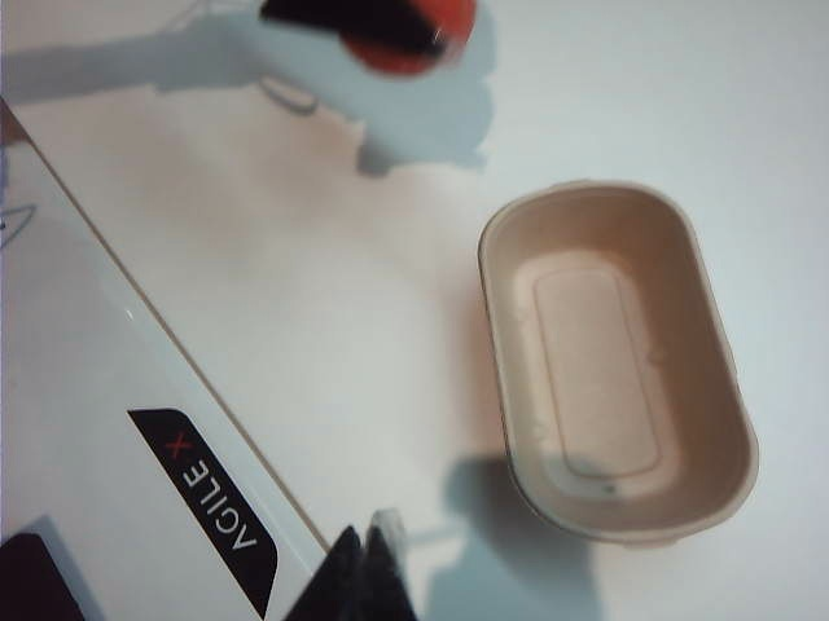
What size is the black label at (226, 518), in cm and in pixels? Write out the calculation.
Actual size ≈ 12.8 cm
Opposite edges: (155, 410), (271, 585)
Size in the image = √((271 − 155)² + (585 − 410)²) = 210 px
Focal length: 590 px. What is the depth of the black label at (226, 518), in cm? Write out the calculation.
Depth = focal length × actual size ÷ size in the image = 590 × 12.8 ÷ 210 = 36.0 cm
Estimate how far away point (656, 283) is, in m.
0.34
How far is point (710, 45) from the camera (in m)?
0.42
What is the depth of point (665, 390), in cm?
32.6
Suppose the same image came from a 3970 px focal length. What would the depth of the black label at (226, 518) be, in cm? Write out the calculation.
Depth = focal length × actual size ÷ size in the image = 3970 × 12.8 ÷ 210 = 242.0 cm
